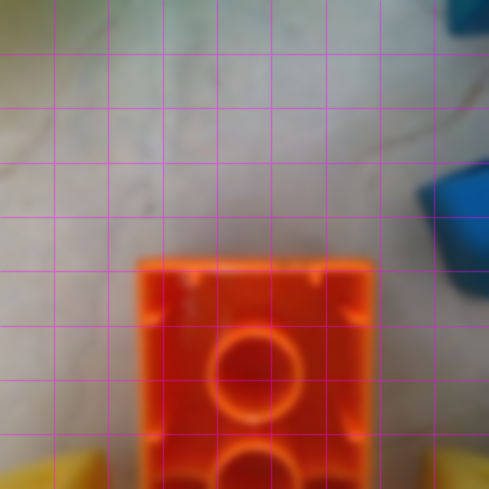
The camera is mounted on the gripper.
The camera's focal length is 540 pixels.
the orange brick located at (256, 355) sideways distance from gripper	Left 1 millimeter
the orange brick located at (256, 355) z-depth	87 millimeters
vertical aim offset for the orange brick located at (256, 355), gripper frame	Up 22 millimeters
